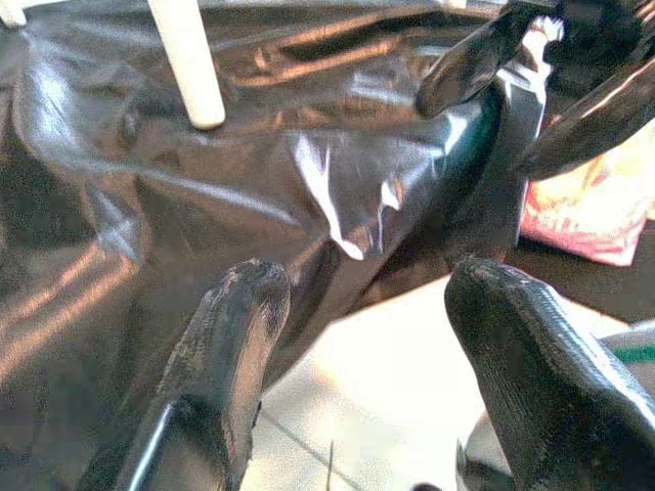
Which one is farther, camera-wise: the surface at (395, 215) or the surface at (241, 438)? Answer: the surface at (395, 215)
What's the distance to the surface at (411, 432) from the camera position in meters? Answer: 0.815 metres
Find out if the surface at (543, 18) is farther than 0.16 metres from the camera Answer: yes
